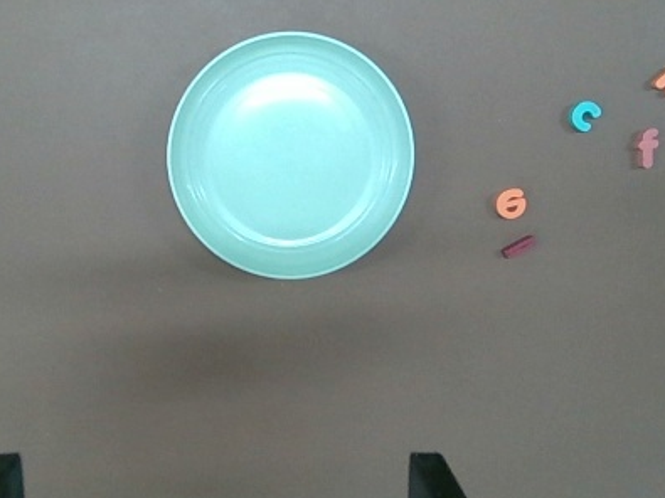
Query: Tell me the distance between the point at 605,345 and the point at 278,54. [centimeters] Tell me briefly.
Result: The 3D distance between the point at 605,345 and the point at 278,54 comes to 39.0 cm.
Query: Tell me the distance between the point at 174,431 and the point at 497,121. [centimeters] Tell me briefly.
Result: The 3D distance between the point at 174,431 and the point at 497,121 comes to 39.1 cm.
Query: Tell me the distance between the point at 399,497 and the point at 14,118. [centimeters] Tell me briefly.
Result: The 3D distance between the point at 399,497 and the point at 14,118 comes to 48.0 cm.
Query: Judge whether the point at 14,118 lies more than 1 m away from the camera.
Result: no
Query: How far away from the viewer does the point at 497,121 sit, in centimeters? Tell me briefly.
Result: The point at 497,121 has a depth from the camera of 56.3 cm.
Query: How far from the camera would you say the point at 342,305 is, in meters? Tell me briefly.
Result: The z-distance from the camera to the point at 342,305 is 0.578 m.
